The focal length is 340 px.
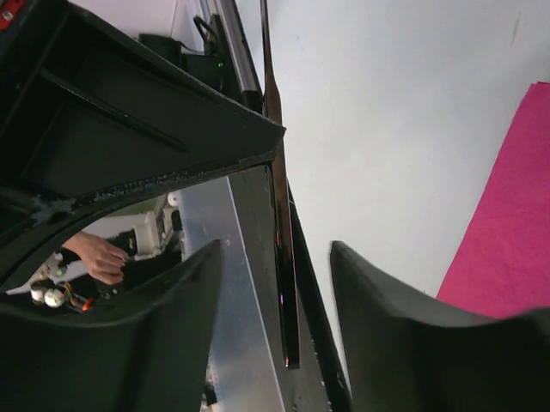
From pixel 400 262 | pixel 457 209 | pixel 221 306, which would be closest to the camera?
pixel 457 209

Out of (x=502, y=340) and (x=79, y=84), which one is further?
(x=79, y=84)

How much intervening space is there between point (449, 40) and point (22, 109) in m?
0.226

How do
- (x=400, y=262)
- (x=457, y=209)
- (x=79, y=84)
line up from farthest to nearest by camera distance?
(x=400, y=262)
(x=457, y=209)
(x=79, y=84)

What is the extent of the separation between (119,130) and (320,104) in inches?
9.58

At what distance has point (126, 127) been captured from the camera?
0.387 feet

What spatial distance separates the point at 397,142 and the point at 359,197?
61 mm

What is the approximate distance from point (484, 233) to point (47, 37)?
227 mm

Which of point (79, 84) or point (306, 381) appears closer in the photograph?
point (79, 84)

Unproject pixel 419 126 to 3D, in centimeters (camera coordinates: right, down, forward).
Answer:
(9.8, -5.6, 23.3)

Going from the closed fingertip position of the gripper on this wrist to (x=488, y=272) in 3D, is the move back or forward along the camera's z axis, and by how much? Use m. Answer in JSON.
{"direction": "forward", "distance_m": 0.049}

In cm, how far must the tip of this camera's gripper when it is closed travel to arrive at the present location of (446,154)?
13.9

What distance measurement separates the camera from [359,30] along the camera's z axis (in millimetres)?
272

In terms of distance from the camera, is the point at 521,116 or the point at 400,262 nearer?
the point at 521,116

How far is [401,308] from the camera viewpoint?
7.4 centimetres

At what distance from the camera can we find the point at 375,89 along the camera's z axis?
26.5 cm

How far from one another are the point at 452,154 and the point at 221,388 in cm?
70.0

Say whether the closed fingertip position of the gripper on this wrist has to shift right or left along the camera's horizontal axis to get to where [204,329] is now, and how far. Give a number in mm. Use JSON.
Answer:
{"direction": "left", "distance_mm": 24}

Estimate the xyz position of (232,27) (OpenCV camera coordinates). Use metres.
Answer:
(-0.068, -0.264, 0.487)

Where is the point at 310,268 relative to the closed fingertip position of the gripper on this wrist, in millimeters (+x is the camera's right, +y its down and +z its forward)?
(36, 50, 222)

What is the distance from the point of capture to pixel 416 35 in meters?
0.227

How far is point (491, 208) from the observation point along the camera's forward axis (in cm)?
19.4

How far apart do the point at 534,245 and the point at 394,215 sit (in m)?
0.097

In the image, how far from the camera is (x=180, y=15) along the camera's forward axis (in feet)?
2.305

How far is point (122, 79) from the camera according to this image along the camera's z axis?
0.118 metres

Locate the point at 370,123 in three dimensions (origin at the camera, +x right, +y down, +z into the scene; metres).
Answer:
(0.074, -0.068, 0.272)

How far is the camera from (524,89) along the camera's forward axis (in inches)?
6.86
